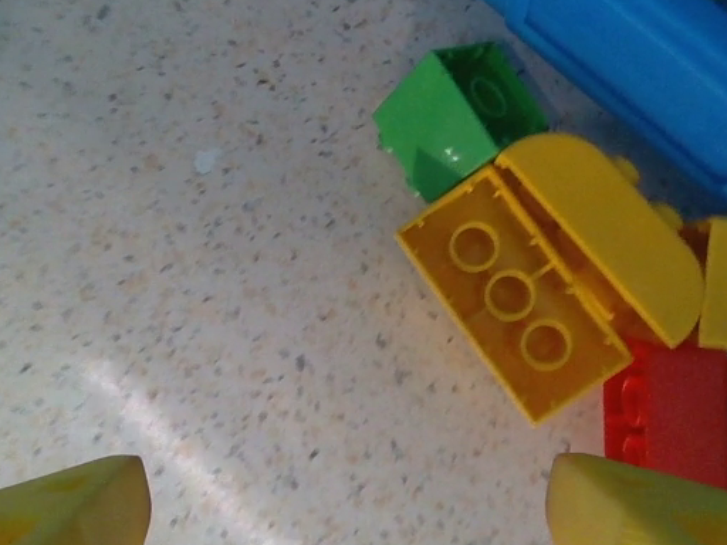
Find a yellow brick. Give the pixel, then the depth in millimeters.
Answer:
(524, 303), 151 millimeters

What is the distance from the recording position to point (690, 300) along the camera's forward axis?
13.7 cm

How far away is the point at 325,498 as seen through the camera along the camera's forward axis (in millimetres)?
175

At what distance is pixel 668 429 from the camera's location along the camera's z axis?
13.7 centimetres

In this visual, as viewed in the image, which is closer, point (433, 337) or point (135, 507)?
point (135, 507)

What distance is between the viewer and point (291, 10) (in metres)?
0.179

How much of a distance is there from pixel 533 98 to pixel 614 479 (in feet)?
0.377

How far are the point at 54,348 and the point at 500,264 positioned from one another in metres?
0.149

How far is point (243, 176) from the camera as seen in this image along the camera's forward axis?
0.179 metres

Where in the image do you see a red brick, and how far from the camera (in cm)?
(689, 412), 13.6 cm

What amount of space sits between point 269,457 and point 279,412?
0.015m

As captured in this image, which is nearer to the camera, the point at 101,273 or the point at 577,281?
the point at 577,281

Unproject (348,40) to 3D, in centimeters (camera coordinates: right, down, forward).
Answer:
(-0.5, -7.4, 17.7)

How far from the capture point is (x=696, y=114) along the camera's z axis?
12.6cm

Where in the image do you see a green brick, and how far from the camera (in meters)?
[456,112], 0.144 meters

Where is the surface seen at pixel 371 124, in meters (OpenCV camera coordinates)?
(0.002, -0.047, 0.176)

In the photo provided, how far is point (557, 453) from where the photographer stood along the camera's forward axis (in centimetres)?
16.9

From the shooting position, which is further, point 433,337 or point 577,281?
point 433,337

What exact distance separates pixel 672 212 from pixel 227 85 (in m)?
0.136

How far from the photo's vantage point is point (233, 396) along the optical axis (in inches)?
7.02
